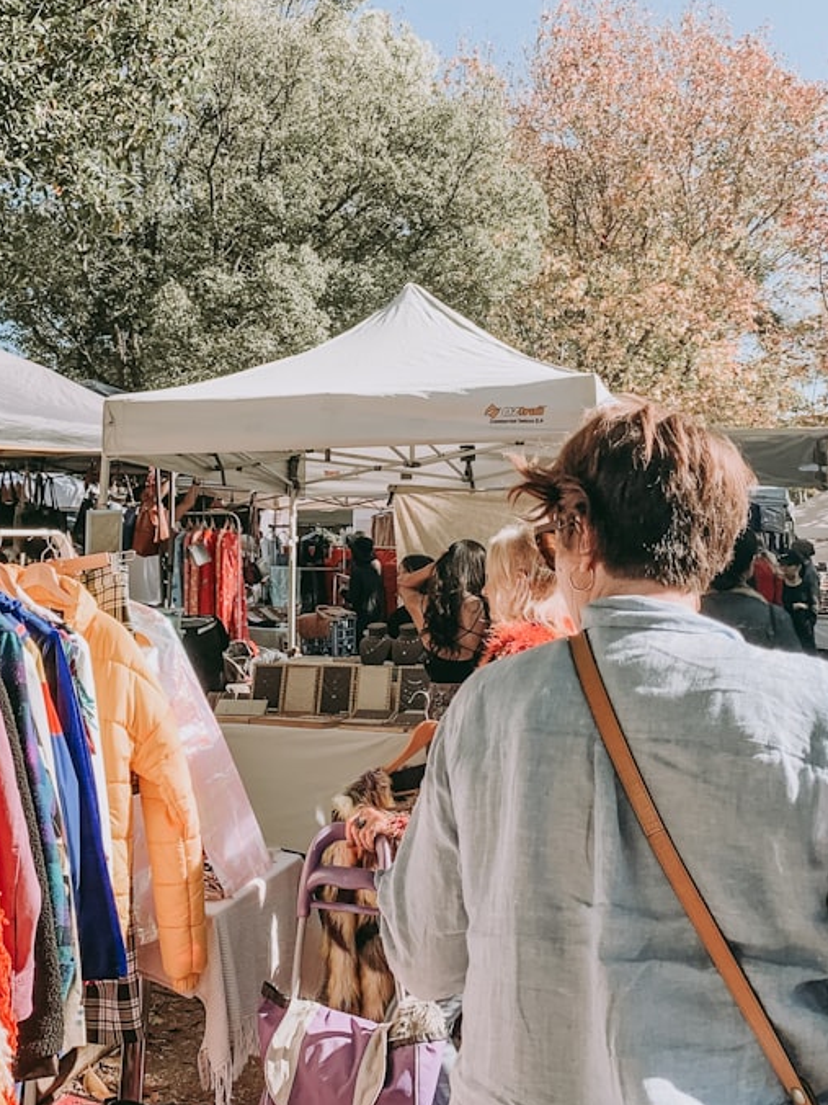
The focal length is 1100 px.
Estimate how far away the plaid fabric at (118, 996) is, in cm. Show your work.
Edges: (130, 947), (134, 1036)
Actual span ≈ 22.4 cm
Span in the image = √((134 − 130)² + (1036 − 947)²) = 89 px
Depth = focal length × actual span / span in the image = 1100 × 22.4 / 89 = 276.9 cm
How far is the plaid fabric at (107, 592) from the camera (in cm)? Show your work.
Edges: (117, 555), (118, 621)
Actual span ≈ 19.0 cm
Span in the image = √((118 − 117)² + (621 − 555)²) = 66 px
Depth = focal length × actual span / span in the image = 1100 × 19.0 / 66 = 316.7 cm
